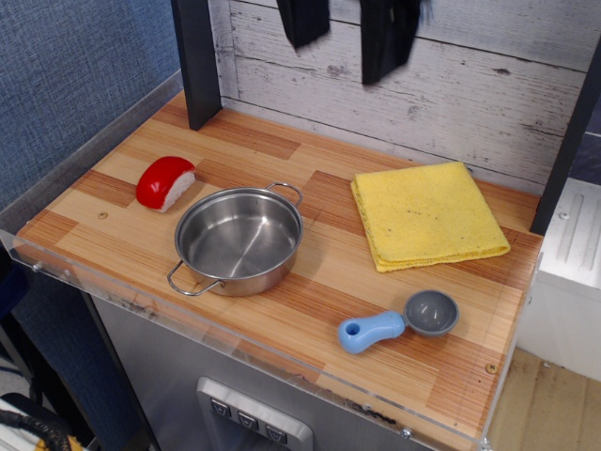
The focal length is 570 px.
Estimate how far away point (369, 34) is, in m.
0.260
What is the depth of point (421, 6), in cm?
24.3
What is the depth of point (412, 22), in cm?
24.9
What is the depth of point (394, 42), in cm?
27.7
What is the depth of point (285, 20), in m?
0.304
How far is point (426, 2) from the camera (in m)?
0.245
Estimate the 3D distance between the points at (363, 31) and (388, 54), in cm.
2.3
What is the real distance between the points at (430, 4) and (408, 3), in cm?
1.0
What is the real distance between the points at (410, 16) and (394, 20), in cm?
0.8
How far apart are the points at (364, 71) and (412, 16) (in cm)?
4.0
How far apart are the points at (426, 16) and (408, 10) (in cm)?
0.9
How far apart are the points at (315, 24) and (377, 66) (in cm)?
6.3
